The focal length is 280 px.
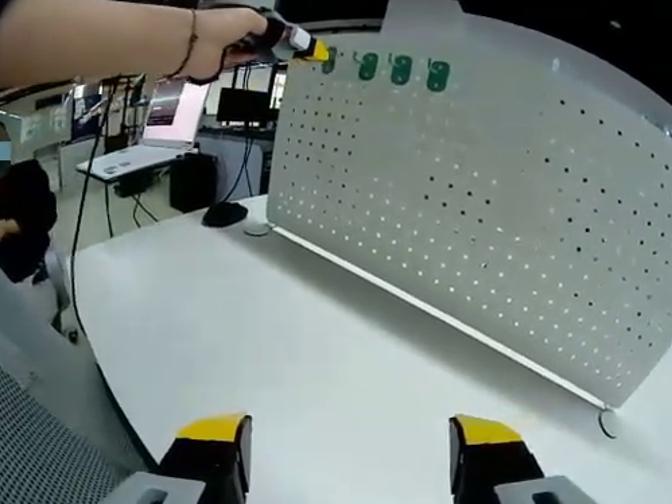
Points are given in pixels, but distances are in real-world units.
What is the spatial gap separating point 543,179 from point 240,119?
2.966m

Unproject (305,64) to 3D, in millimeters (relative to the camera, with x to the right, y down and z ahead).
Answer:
(-53, -317, 401)

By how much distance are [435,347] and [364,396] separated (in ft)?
0.423

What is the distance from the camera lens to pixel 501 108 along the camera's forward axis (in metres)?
0.261

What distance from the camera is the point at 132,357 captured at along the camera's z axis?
0.226 meters

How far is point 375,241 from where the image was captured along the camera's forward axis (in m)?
0.418

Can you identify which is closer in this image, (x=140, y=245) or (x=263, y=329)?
(x=263, y=329)

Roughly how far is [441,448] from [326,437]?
106 mm

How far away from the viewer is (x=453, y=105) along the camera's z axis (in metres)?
0.296

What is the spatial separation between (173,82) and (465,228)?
0.875 m

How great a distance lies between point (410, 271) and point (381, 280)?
0.055 metres

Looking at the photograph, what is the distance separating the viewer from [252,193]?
2.335 meters

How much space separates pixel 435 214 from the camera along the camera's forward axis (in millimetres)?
351

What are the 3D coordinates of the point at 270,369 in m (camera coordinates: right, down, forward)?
(-0.066, 0.115, 0.258)

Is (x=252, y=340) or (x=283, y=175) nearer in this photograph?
(x=252, y=340)

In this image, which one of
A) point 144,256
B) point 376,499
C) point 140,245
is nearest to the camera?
point 376,499

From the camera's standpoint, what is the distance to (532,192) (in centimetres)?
26.7

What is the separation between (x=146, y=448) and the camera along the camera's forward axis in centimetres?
15.1

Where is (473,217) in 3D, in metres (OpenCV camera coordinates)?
(0.168, -0.046, 0.321)

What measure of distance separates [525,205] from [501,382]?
217 mm

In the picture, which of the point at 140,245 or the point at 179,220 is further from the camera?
the point at 179,220

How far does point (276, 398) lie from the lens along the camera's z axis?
230 mm

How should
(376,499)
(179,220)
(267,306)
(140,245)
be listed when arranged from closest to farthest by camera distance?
(376,499)
(267,306)
(140,245)
(179,220)
